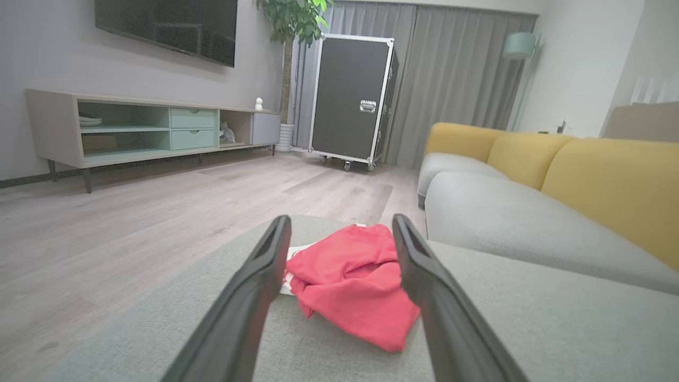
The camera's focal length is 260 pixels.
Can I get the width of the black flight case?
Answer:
0.74 m.
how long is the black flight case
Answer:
1.17 m.
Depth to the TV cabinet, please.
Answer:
1.60 m.
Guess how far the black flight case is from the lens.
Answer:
2.55 m.
